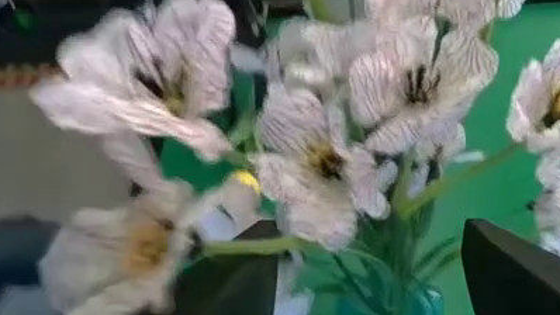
Query: Which one is more in the foreground, the white blossoms at (x=331, y=125) or the spot at pixel (x=40, y=137)?
Result: the white blossoms at (x=331, y=125)
Query: What's the 3D distance the spot at pixel (x=235, y=310) to the spot at pixel (x=173, y=298), in cm?
Result: 1.0 cm
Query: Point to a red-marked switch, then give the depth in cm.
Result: not in the image
